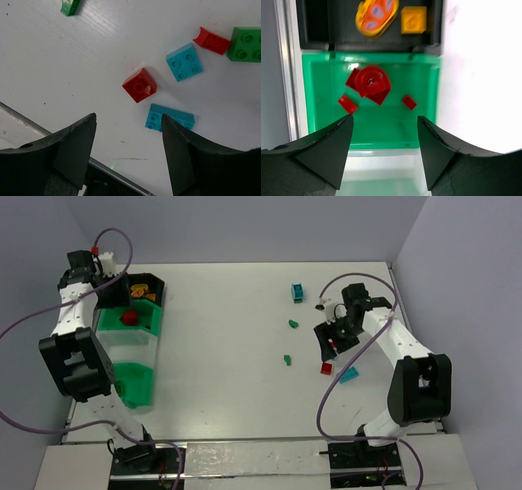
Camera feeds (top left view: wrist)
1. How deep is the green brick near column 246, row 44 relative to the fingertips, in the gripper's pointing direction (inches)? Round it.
Around 2 inches
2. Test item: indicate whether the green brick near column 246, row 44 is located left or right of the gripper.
Right
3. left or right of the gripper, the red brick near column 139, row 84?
Right
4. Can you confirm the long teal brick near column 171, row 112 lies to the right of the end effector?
Yep
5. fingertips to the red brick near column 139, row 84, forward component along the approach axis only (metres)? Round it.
Around 0.06 metres
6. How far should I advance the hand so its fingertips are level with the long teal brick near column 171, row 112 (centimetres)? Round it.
Around 5 centimetres
